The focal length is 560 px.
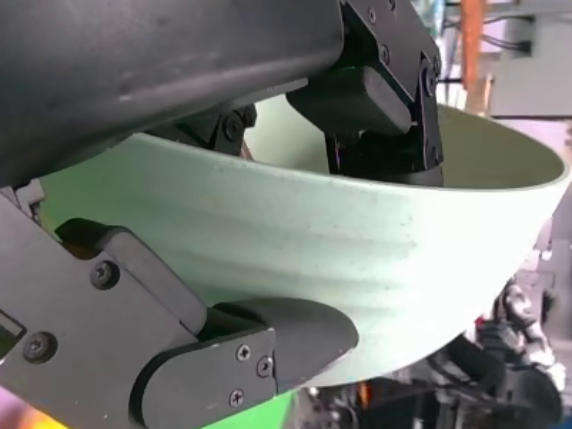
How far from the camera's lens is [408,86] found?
0.403 ft

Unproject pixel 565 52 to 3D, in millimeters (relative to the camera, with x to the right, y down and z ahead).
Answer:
(611, -357, 1158)

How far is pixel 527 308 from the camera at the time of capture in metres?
2.217

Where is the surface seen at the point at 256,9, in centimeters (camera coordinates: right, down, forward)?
(-0.4, -2.7, 7.5)

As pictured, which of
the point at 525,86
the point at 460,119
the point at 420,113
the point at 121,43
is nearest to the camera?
the point at 121,43

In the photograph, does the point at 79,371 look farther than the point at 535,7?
No

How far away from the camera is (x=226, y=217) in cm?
10.6

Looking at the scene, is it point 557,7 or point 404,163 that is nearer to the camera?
point 404,163

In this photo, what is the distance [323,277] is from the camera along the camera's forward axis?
4.38 inches

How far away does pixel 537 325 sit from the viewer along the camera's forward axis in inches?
87.83

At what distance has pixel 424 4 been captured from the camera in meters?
0.825

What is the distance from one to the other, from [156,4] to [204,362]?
56 millimetres

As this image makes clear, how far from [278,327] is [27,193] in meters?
0.048

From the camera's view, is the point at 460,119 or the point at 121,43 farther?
the point at 460,119

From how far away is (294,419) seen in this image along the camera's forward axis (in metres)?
2.731

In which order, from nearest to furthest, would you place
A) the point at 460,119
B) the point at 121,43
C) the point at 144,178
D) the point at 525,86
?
the point at 121,43 < the point at 144,178 < the point at 460,119 < the point at 525,86

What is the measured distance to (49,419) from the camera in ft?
1.147

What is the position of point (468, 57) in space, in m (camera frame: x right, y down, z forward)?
(0.324, -0.279, 0.963)

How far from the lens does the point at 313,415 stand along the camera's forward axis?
294.4 centimetres

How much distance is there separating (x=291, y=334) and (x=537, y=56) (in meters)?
1.269

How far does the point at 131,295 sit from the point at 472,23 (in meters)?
0.985

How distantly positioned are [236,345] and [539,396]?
1.982 meters
